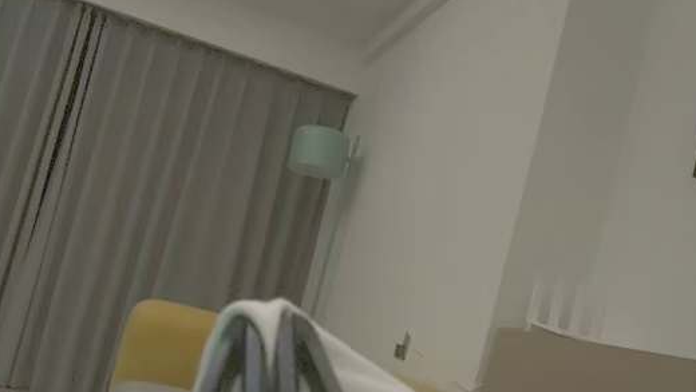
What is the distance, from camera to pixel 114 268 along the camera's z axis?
3.30 metres

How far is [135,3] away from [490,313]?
8.270 feet

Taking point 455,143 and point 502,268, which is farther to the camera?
point 455,143

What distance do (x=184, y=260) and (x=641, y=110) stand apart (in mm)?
2284

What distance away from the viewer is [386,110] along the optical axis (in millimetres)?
3273

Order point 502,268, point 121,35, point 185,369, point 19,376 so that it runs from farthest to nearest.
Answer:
1. point 121,35
2. point 19,376
3. point 185,369
4. point 502,268

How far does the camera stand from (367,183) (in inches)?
126.61

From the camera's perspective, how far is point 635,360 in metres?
1.38

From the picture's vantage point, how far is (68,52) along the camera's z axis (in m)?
3.33

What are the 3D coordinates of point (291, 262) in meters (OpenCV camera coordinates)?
(-0.317, 0.377, 3.638)

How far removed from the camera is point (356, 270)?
298.6cm

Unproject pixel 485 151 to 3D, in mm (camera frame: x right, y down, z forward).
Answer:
(439, -135, 2235)

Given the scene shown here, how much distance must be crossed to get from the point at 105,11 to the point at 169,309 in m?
1.69

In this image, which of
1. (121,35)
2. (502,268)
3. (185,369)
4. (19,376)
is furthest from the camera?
(121,35)

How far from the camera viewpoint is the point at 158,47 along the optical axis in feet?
11.44

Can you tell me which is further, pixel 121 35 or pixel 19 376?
pixel 121 35

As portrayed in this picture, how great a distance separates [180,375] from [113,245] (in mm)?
1127

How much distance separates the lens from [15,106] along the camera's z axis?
10.545 ft

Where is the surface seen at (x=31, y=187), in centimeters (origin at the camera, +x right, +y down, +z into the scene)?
(-160.6, -4.9, 319.8)

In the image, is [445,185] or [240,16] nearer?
[445,185]

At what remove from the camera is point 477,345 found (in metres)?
1.90

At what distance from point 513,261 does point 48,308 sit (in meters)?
2.38

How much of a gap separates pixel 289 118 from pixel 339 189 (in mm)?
486
